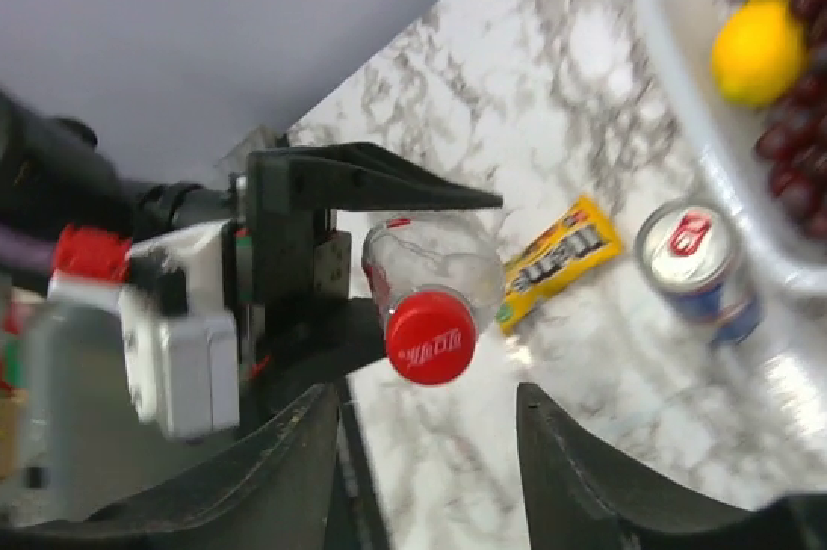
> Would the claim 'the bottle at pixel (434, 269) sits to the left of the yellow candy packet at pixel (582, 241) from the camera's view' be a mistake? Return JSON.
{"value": "no"}
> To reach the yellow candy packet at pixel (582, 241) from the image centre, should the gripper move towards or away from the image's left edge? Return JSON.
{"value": "away from"}
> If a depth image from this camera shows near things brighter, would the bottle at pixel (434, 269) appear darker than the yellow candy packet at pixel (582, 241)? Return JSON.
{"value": "no"}
